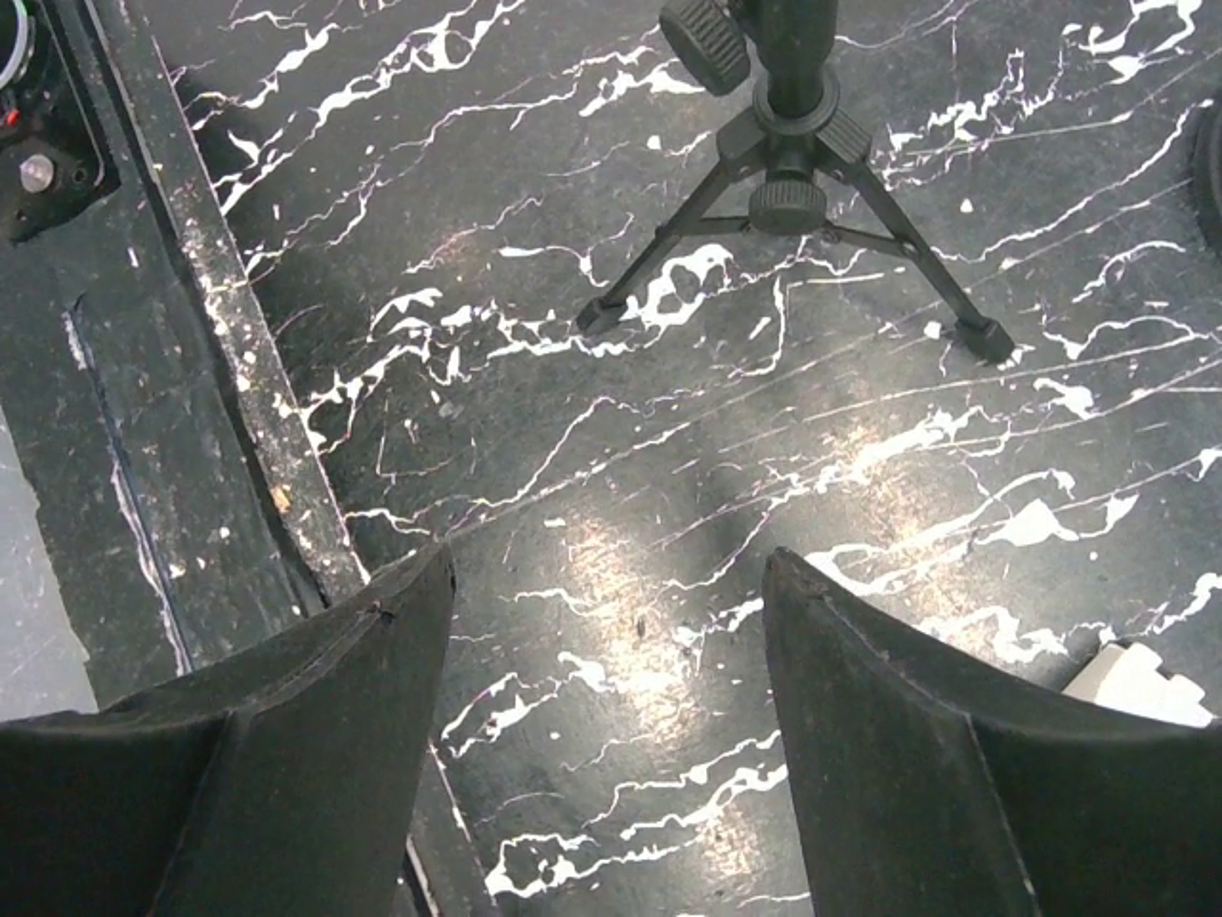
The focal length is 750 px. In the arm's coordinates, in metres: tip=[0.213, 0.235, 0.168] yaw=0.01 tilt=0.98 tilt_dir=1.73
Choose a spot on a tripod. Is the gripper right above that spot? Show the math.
Tripod: at (795, 132)
Spot straight below the gripper: (693, 555)
Gap right in the image: about 0.041 m
Gap up in the image: about 0.130 m
Image right, in the arm's axes = (cos(yaw), sin(yaw)) = (cos(0.01), sin(0.01)) = (1.000, 0.010)
Image up, in the arm's axes = (-sin(yaw), cos(yaw)) = (-0.010, 1.000)
Move = gap right * image right + gap up * image up = 0.041 * (1.000, 0.010) + 0.130 * (-0.010, 1.000) = (0.040, 0.130) m
Goal = tip + move = (0.213, 0.235) + (0.040, 0.130) = (0.253, 0.365) m
Distance to move = sqrt(0.040^2 + 0.130^2) = 0.136 m
Lined up (within 0.02 m)? 0.136 >= 0.02, so no
